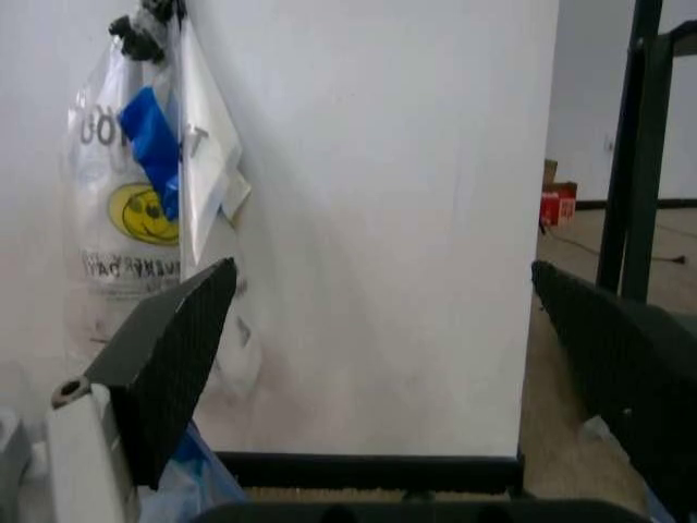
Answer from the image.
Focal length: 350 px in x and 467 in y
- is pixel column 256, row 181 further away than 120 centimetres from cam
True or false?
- False.
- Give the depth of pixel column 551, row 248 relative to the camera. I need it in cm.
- About 182.1 centimetres from the camera.
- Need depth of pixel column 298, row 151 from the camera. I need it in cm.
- Estimated at 51.1 centimetres.
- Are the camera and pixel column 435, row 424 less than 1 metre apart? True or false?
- True.
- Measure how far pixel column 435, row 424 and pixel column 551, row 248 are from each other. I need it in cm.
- The distance is about 156.2 centimetres.
